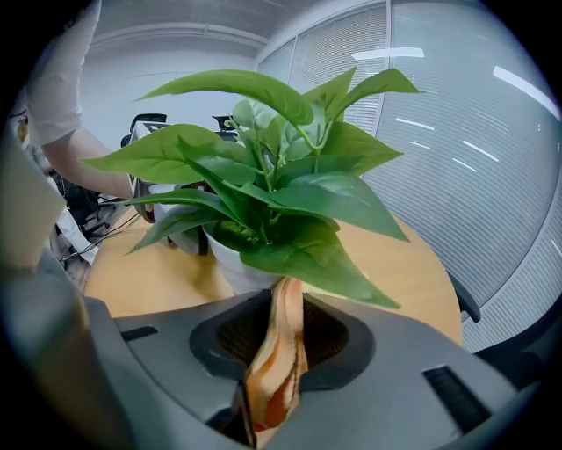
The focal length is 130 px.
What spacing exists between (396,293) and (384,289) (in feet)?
0.090

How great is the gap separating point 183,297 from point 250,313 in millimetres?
122

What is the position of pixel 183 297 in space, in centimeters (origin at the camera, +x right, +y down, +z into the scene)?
(-12.3, 9.0, 12.9)

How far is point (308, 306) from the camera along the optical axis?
0.283 feet

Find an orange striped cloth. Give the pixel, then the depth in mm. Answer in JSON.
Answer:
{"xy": [285, 308], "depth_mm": 95}

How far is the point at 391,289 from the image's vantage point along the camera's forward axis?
18.2 centimetres

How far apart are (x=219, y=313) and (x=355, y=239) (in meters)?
0.318

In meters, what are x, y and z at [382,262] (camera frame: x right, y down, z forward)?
(0.213, 0.082, 0.242)

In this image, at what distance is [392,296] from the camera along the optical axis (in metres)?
0.170

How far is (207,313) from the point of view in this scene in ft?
0.199

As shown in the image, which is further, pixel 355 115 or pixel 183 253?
pixel 355 115

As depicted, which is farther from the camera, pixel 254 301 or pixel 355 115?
pixel 355 115

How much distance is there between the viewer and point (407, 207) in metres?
0.583

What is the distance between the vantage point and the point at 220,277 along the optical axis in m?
0.167

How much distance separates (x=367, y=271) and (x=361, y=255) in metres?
0.044

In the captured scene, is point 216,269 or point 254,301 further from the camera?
point 216,269

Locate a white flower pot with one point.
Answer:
(233, 264)

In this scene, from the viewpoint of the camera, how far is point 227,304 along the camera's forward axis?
76 millimetres

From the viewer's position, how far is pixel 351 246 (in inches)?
10.82
